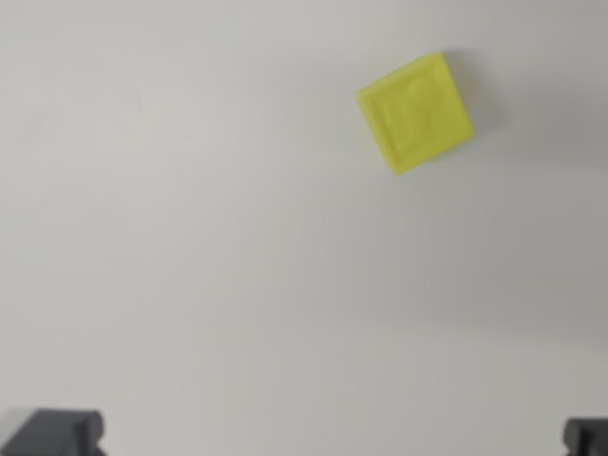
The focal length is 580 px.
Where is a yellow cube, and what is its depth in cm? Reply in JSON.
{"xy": [413, 109], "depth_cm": 35.3}
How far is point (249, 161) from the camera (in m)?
0.411
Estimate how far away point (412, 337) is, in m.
0.450
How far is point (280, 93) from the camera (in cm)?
39.7
